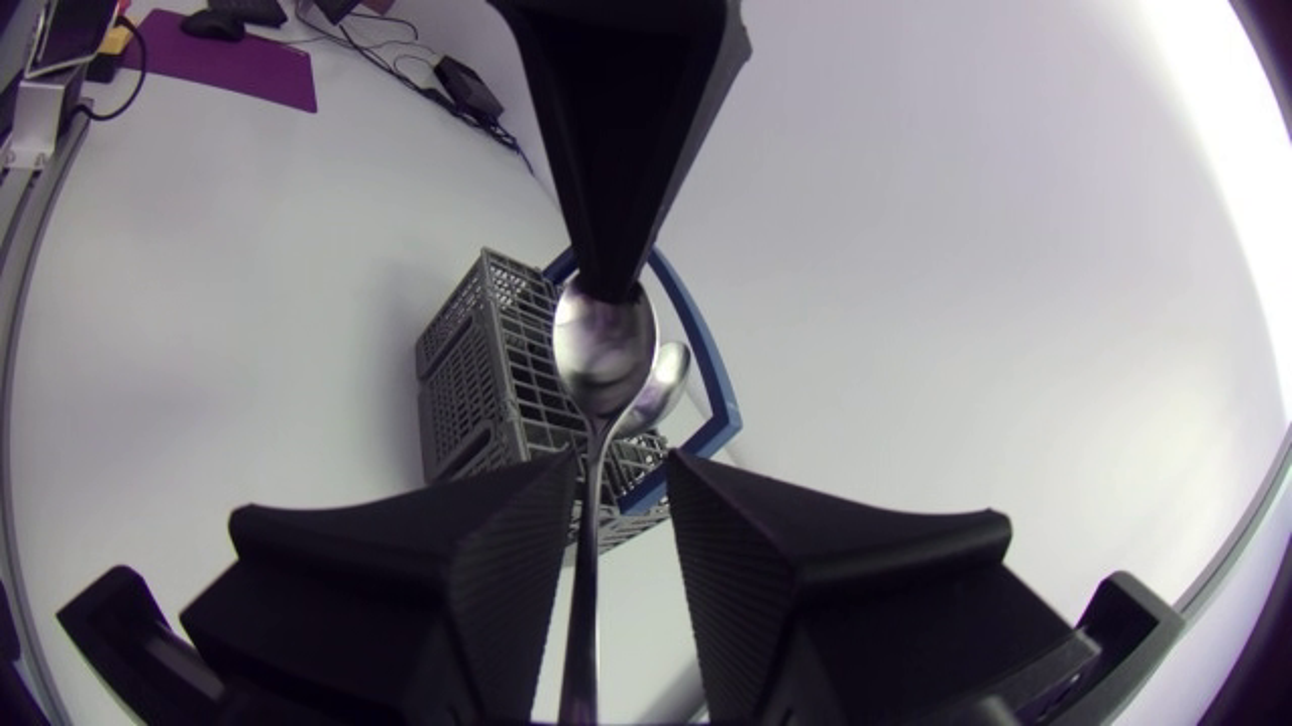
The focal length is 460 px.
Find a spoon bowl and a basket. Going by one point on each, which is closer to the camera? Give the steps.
Spoon bowl: pixel (602, 337), depth ≈ 11.9 cm
Basket: pixel (485, 345), depth ≈ 30.2 cm
Comparison: 11.9 < 30.2
Closer: spoon bowl
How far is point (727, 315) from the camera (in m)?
0.79
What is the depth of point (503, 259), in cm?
36.5
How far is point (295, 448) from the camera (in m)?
0.24
